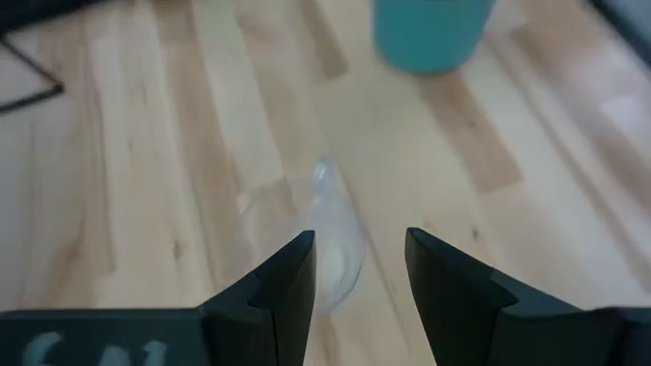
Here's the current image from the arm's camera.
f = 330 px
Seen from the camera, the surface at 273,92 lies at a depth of 12 in.
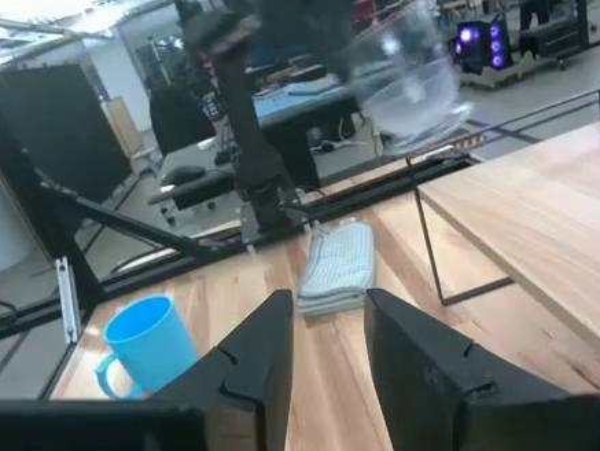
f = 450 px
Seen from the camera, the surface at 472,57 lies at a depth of 177 in.
